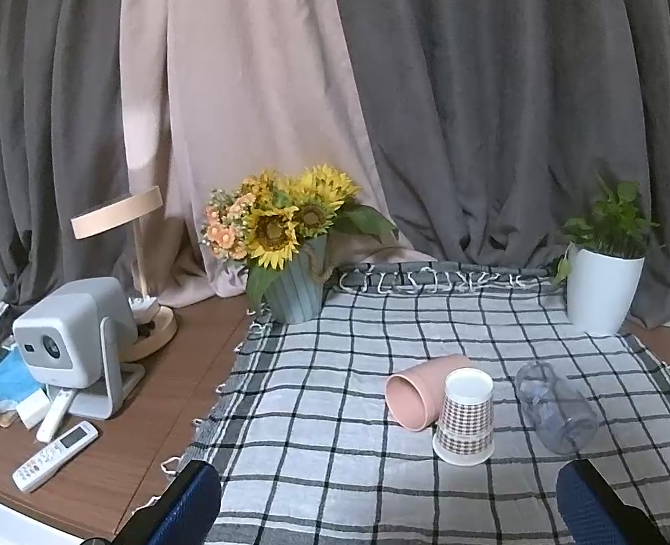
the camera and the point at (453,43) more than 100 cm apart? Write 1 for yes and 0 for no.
0
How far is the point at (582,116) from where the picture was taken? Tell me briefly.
Close to 61.3 cm.
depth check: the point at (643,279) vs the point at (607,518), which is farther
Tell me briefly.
The point at (643,279) is deeper.
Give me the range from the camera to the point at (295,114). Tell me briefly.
Estimated at 73.4 cm.
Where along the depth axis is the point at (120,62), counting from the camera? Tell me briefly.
Its depth is about 71.0 cm.
